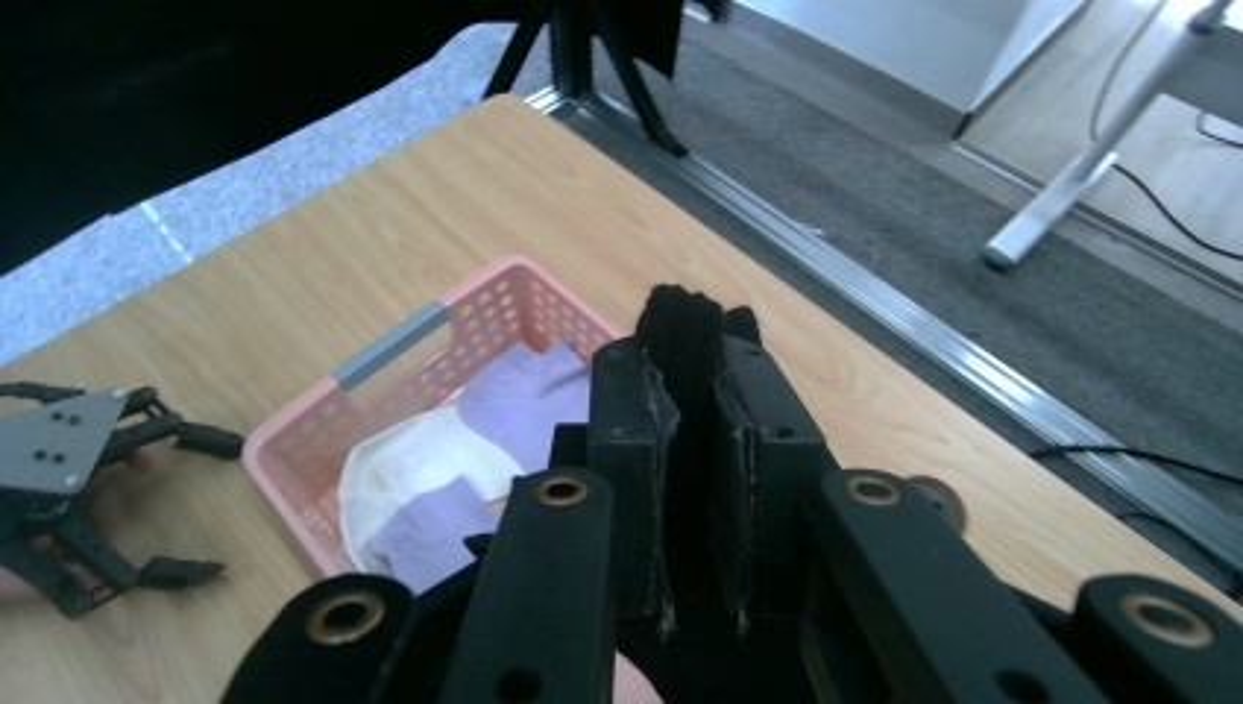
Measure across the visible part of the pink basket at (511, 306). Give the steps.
Physical size ≈ 21.0 cm
Opposite edges: (281, 518), (553, 280)
Size in pixels = √((553 − 281)² + (518 − 280)²) = 361 px
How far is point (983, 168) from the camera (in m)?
1.482
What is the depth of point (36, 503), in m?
0.329
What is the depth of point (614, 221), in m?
0.560
